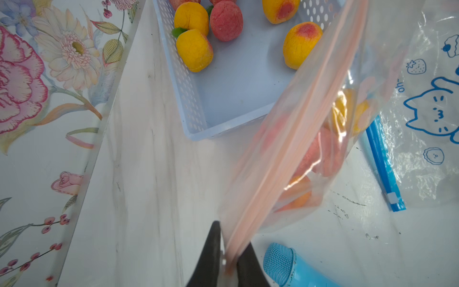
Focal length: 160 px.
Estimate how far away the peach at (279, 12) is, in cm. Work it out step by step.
Physical size ≈ 5.3 cm
Endpoints: (264, 12), (296, 12)
Size in pixels = 296 - 264 = 32 px
Distance = focal length · physical size / size in pixels = 160 · 5.3 / 32 = 26.5 cm
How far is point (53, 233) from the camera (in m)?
0.353
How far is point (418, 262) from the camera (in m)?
0.214
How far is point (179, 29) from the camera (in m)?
0.285
